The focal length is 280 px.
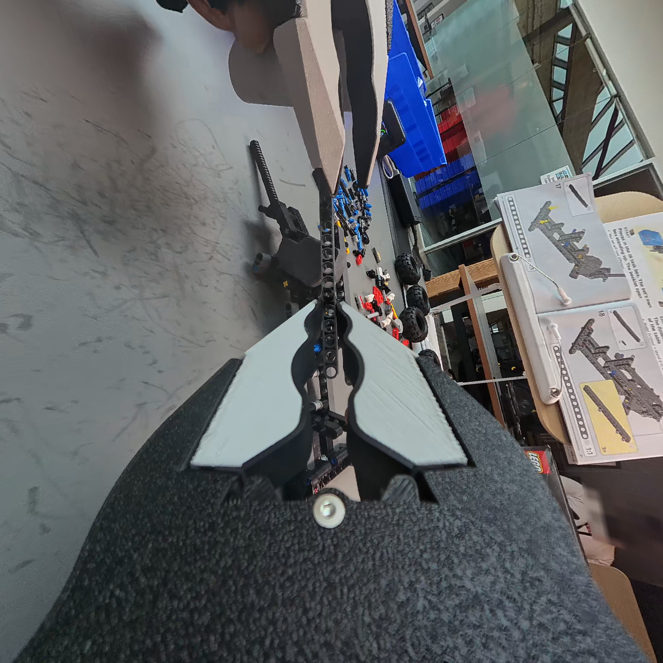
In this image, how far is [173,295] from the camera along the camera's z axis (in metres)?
0.15

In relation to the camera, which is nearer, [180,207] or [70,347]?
[70,347]

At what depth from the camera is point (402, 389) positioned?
0.08 meters

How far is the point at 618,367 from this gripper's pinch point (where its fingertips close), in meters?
0.43

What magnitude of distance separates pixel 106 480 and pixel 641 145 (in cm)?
489.2

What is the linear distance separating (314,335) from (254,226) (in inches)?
5.00

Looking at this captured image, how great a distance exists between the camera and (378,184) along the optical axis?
519mm

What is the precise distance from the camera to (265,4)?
0.11m

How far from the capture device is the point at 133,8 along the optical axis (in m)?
0.17

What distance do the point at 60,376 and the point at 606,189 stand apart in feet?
15.80

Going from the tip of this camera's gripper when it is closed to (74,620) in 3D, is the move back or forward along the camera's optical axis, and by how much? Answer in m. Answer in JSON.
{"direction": "back", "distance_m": 0.110}

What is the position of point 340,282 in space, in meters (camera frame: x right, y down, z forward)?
(0.006, -0.036, 0.205)

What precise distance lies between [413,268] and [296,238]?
33.2cm

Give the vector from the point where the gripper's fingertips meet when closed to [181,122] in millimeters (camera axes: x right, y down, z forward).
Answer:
(-96, -120, 25)

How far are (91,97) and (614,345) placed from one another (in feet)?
1.82

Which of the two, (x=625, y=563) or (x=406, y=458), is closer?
(x=406, y=458)

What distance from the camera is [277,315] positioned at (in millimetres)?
209

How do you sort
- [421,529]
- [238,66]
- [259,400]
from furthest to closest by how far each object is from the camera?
[238,66]
[259,400]
[421,529]

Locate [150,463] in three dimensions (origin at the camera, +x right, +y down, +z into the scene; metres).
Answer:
(-0.041, 0.030, 0.063)

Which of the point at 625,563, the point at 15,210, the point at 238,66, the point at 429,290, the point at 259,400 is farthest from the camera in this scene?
the point at 429,290

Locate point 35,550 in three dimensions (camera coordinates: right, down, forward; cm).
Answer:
(-9.5, 7.0, 8.9)

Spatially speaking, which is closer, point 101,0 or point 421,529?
point 421,529

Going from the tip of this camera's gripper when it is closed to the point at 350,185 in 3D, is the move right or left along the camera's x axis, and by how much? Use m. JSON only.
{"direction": "right", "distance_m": 0.027}

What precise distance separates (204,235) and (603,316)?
0.49m

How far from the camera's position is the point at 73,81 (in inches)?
5.18

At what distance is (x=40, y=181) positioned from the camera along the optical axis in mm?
112

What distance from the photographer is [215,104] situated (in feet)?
0.68
